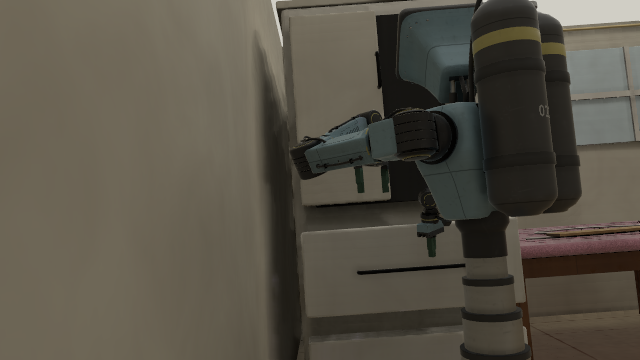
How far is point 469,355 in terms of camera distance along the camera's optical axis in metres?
1.126

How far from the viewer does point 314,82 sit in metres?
2.047

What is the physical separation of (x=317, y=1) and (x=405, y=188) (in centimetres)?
95.3

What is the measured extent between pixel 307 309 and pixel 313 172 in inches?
33.55

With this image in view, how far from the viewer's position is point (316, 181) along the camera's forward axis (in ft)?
6.601

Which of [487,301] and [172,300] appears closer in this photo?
[172,300]

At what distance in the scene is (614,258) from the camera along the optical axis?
7.170ft

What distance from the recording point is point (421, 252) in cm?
190.9

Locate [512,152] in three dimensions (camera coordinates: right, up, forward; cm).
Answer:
(39.9, 5.7, 98.6)

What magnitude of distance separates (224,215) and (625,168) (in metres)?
4.181

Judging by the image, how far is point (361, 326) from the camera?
2.079 m

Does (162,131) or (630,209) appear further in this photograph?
(630,209)

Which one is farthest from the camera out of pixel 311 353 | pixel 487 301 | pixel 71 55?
pixel 311 353

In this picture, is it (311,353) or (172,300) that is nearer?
(172,300)

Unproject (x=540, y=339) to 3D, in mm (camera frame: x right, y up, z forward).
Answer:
(1579, -1142, 3411)

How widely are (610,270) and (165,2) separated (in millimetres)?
2208

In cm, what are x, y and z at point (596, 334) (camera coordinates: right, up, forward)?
(199.4, -111.4, 343.4)

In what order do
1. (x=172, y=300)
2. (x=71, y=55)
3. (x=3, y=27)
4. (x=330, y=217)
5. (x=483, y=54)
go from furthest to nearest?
(x=330, y=217) → (x=483, y=54) → (x=172, y=300) → (x=71, y=55) → (x=3, y=27)

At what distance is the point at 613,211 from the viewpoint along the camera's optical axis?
4.172 metres

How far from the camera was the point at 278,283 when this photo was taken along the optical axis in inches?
97.80

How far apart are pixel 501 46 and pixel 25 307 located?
0.956 metres

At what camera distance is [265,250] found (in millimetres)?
2043

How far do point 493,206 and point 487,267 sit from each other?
168mm
